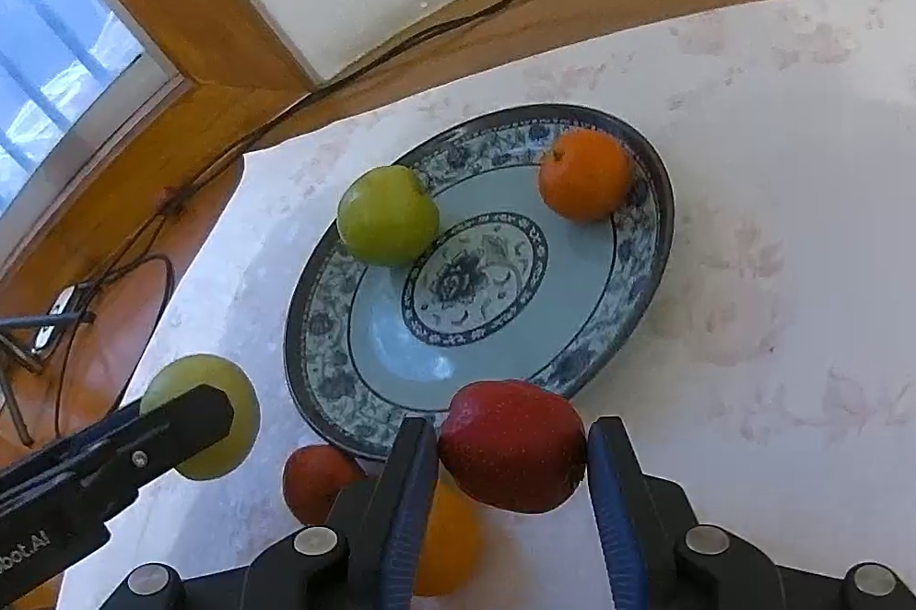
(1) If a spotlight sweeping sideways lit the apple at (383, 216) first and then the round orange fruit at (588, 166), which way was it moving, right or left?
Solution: right
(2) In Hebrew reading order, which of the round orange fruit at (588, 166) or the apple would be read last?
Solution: the apple
